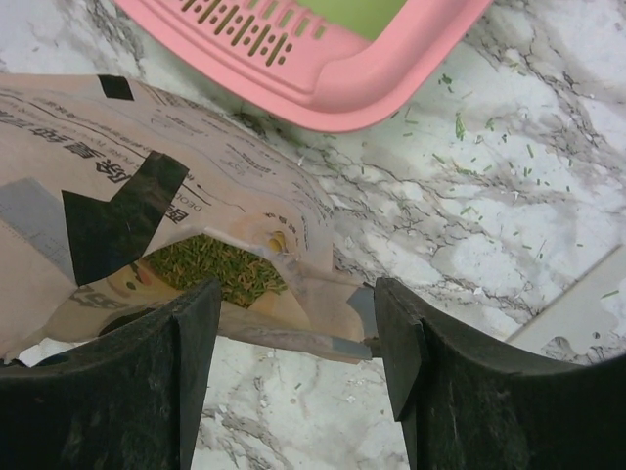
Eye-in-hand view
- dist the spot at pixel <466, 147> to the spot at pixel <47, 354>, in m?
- About 0.428 m.
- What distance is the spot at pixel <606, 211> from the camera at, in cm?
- About 33.4 cm.
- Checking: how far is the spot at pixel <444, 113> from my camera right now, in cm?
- About 33.6 cm.
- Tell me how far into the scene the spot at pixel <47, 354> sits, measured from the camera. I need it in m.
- About 0.356 m.
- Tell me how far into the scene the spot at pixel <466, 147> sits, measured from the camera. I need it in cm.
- About 33.6 cm.
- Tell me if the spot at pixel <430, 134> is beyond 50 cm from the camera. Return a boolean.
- False
